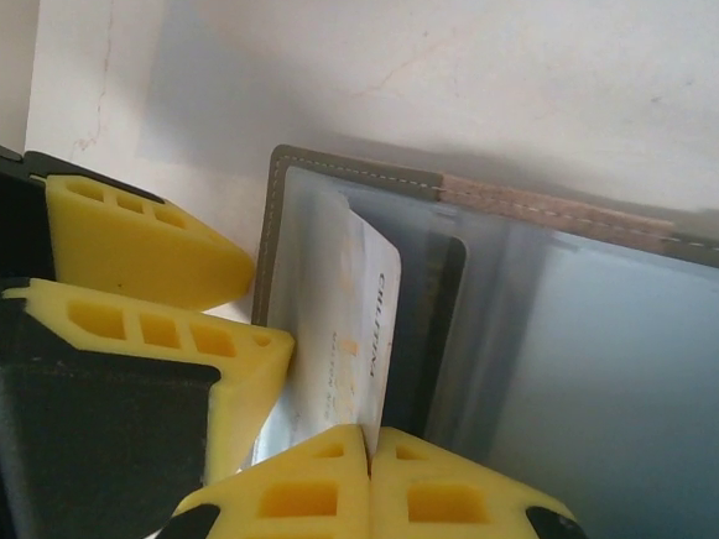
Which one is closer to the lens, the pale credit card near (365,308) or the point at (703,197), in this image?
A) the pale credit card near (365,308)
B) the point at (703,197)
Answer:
B
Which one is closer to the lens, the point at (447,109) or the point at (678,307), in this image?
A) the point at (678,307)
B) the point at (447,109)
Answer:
A
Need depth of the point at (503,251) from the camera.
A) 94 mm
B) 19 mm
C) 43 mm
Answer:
A
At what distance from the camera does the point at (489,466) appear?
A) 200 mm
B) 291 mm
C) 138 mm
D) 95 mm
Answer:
D
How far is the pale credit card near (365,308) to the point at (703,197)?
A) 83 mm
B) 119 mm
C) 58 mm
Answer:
C
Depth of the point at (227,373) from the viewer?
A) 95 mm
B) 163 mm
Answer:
A
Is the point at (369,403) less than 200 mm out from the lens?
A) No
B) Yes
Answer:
B
